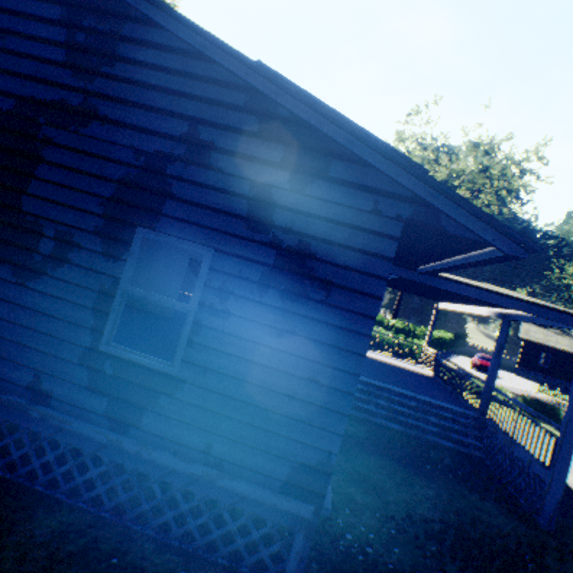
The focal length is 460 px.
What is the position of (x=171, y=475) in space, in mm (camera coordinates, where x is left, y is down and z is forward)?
(1389, 2250, 5759)

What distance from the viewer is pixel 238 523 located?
5674mm

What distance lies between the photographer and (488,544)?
8.41 m

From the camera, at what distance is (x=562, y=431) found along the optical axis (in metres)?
10.1

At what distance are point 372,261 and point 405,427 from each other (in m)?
9.79

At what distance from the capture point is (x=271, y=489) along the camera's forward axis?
18.2 feet

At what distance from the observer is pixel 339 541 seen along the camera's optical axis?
23.0ft

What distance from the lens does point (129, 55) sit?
5769mm

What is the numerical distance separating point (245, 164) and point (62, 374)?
3.46 metres

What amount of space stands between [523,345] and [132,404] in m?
58.2

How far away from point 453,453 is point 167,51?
41.5 ft

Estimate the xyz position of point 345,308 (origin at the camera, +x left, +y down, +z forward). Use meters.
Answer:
(-0.68, 0.24, 5.48)

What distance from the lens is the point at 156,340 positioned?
465 inches

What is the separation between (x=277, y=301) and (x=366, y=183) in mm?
1775

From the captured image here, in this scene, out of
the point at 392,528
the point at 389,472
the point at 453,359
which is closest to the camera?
the point at 392,528

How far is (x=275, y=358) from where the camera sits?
18.2 feet

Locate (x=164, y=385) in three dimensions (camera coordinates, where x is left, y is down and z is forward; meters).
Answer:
(1.48, 1.18, 5.69)

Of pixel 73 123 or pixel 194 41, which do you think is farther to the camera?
pixel 73 123

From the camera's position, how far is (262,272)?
5578mm

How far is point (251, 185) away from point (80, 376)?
317 centimetres

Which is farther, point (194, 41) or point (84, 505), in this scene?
point (84, 505)

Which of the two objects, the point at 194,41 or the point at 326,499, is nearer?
the point at 194,41

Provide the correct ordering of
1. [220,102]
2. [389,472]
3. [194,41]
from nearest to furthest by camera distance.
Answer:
1. [194,41]
2. [220,102]
3. [389,472]
